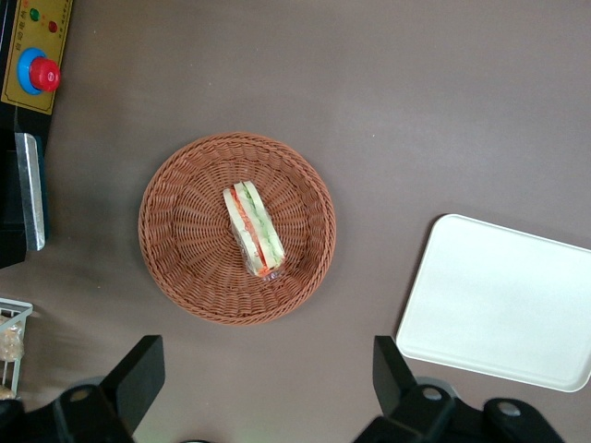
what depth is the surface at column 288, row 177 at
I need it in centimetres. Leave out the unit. 56.4
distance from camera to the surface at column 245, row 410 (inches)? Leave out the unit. 25.5
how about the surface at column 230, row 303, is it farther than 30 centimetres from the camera yes
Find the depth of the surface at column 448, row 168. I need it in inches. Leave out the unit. 23.1
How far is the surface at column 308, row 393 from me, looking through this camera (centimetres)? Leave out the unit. 64.8
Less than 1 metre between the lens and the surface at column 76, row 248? yes
